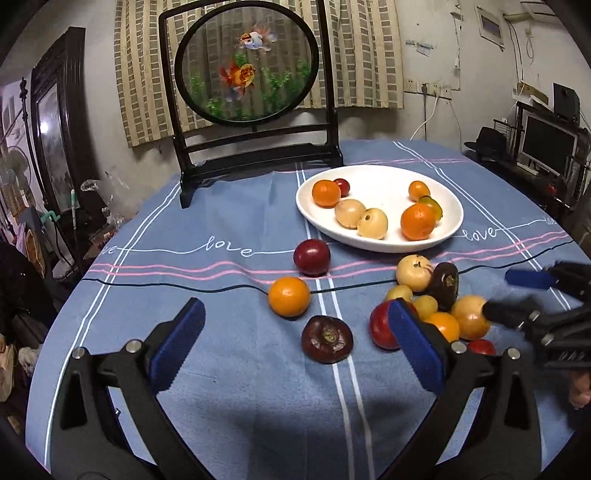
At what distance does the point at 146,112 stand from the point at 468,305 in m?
1.33

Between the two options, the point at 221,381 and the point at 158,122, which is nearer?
the point at 221,381

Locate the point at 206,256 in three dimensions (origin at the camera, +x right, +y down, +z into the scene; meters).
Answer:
(-0.113, 0.029, 0.275)

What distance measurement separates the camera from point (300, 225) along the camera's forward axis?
31.7cm

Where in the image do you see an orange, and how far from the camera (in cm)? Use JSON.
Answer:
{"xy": [288, 296], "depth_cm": 19.0}

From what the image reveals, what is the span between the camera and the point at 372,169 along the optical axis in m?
0.41

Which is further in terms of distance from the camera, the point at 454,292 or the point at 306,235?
the point at 306,235

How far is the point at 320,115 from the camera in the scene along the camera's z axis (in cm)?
101.6

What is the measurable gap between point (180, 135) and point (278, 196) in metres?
0.27

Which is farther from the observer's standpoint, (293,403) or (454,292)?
(454,292)

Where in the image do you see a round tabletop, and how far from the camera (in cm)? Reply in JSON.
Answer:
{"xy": [229, 372], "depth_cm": 15.6}

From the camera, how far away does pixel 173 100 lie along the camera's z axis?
36.9cm

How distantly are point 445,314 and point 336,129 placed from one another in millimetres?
426

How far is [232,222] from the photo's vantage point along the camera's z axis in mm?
346

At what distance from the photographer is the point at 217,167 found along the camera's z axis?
477 millimetres

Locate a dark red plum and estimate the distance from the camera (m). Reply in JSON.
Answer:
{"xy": [311, 257], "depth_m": 0.231}

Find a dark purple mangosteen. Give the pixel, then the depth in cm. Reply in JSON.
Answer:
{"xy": [327, 339], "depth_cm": 16.4}

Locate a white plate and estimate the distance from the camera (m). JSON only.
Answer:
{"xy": [383, 245], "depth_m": 0.223}

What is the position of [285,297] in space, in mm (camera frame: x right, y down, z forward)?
(-9, 54, 190)

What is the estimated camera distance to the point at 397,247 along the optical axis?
0.22m

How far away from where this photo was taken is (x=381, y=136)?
1.07 m

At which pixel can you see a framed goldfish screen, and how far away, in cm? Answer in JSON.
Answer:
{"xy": [247, 59], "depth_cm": 35.3}

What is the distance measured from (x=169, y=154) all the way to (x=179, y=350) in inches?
50.56
